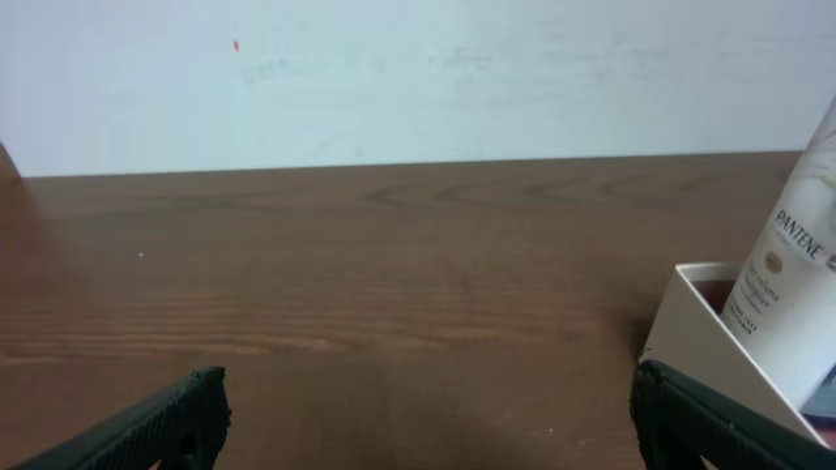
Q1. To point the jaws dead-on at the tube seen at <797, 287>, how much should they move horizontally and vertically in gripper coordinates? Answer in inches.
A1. 6.5 inches right / 1.2 inches down

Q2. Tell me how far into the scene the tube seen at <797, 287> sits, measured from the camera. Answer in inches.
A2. ~7.3 inches

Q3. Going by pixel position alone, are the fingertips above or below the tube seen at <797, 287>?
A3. below

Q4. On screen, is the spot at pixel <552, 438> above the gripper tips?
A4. no

